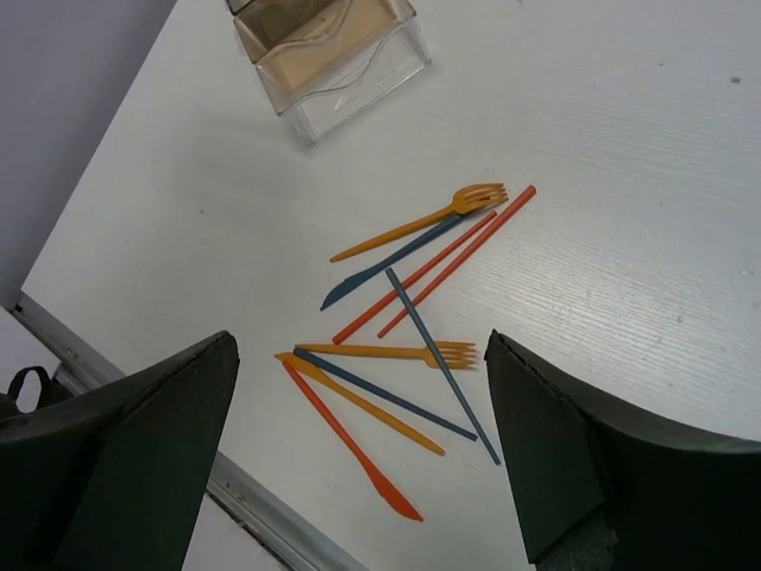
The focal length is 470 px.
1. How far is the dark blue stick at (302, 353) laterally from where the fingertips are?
70 millimetres to the left
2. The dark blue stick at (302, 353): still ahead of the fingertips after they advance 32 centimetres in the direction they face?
no
